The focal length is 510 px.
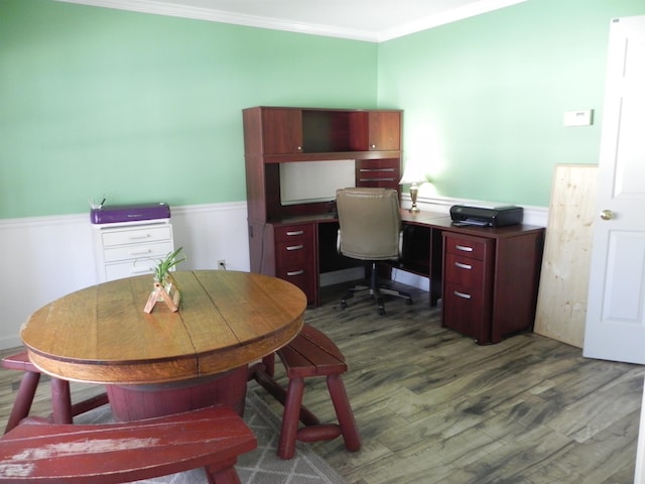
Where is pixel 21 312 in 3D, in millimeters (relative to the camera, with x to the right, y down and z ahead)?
(-2111, 492, 3557)

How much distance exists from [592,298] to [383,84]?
2.81m

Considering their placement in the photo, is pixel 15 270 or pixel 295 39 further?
pixel 295 39

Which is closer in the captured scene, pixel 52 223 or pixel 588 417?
pixel 588 417

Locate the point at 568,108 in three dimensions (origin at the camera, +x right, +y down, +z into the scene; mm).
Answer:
(1652, -895, 3398)

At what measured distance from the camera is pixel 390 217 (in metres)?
3.75

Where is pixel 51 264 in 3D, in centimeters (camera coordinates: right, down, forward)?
(-194, 16, 362)

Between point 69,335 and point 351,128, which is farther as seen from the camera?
point 351,128

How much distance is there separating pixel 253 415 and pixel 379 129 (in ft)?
9.52

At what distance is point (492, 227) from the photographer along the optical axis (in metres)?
3.52

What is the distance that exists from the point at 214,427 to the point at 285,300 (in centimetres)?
71

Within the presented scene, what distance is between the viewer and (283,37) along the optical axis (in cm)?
438

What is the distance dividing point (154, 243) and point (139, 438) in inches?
90.5

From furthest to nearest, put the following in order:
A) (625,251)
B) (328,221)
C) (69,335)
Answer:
1. (328,221)
2. (625,251)
3. (69,335)

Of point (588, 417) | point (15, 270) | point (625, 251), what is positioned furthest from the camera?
point (15, 270)

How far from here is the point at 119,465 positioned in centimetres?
144

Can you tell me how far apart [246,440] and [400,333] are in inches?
88.0

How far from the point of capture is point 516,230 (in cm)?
345

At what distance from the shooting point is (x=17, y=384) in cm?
298

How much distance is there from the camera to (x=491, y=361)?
3.16 m

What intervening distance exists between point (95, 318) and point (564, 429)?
7.15 feet

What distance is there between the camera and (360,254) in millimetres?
3971

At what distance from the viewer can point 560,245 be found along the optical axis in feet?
11.2
